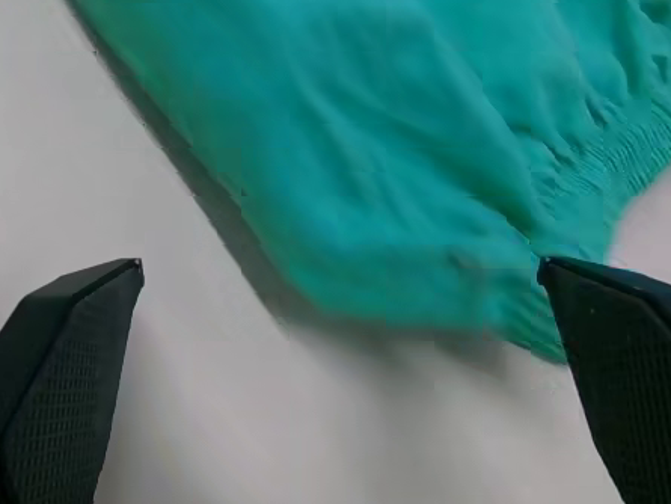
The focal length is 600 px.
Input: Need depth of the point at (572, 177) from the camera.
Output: 18 cm.
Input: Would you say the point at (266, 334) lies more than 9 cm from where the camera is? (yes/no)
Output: Yes.
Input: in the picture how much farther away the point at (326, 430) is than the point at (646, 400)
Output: 5 cm.
